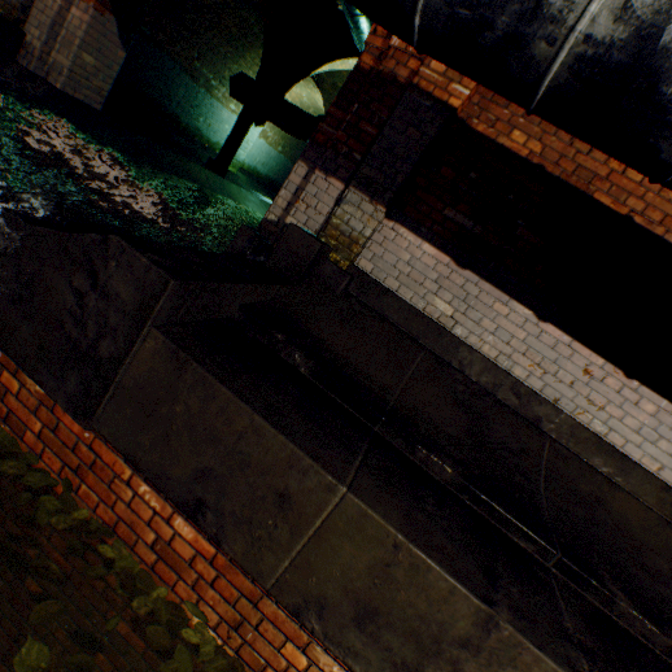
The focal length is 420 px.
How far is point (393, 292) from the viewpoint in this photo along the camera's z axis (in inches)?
157

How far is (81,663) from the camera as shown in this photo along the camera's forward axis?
1.80 m

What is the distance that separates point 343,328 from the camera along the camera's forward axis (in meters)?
3.57

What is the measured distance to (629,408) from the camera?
367cm

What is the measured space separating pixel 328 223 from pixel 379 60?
1637mm

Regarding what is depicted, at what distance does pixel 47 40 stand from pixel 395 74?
4.23 meters

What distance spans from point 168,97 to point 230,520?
14998 millimetres

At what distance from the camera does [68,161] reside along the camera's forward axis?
4.61 metres

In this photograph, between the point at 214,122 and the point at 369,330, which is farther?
the point at 214,122

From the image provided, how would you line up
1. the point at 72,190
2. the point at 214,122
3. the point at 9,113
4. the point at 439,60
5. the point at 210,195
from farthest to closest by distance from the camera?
the point at 214,122 → the point at 210,195 → the point at 9,113 → the point at 72,190 → the point at 439,60

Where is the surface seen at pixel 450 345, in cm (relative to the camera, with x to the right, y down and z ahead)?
(105, 8, 388)

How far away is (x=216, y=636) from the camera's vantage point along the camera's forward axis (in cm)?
224

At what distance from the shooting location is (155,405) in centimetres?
211

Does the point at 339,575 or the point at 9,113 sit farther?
the point at 9,113

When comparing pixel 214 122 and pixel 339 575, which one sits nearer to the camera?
pixel 339 575

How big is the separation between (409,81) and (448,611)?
3971 mm

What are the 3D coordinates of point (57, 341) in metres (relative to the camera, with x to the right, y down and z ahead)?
(-1.52, 0.03, 2.20)

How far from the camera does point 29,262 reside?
2199 mm

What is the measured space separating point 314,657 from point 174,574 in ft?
2.76

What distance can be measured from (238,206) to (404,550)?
349 inches

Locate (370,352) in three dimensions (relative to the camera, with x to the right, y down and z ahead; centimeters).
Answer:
(28, 13, 349)

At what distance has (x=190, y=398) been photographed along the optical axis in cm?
206

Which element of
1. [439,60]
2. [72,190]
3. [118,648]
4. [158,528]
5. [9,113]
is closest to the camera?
[439,60]
